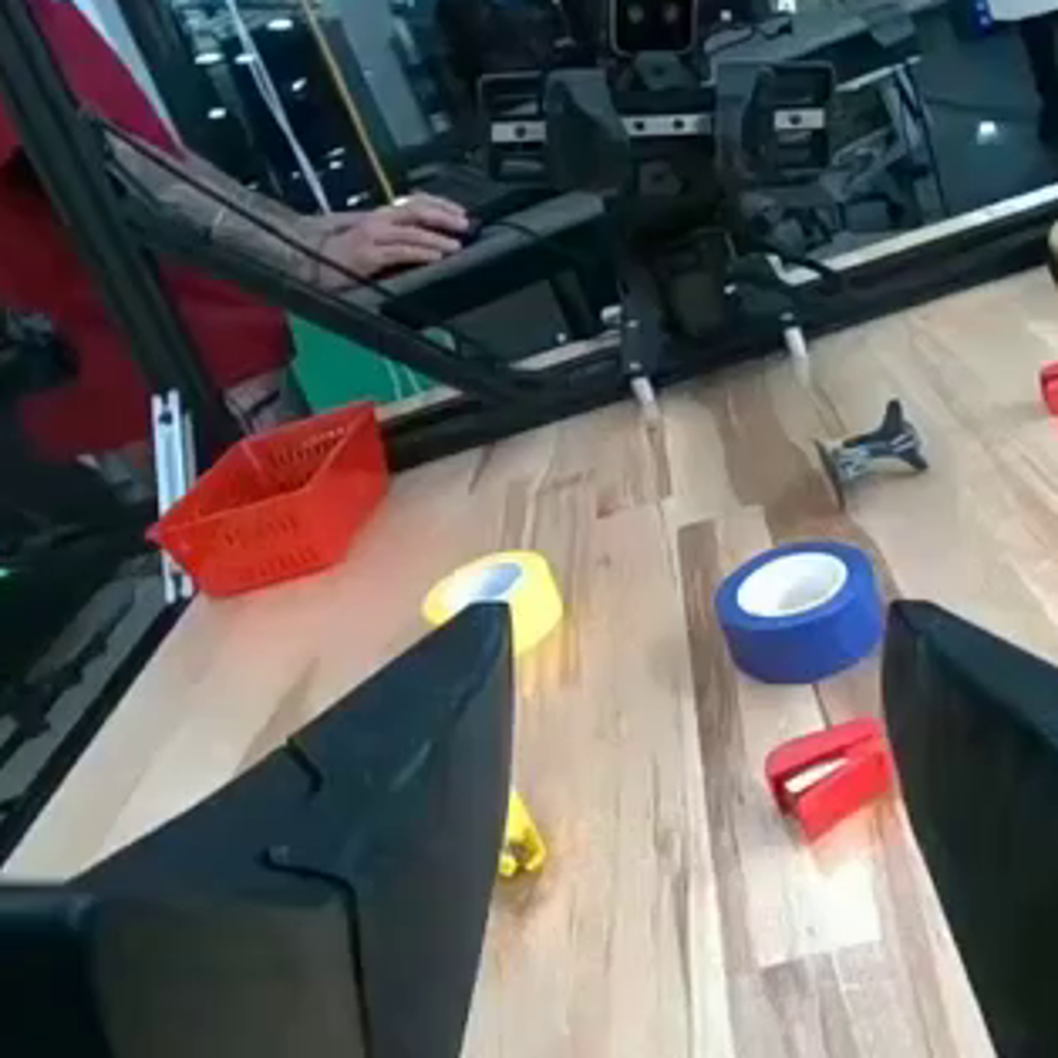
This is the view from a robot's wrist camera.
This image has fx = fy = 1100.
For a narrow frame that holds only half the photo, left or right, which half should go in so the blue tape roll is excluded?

left

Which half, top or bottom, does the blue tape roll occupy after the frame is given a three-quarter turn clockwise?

top

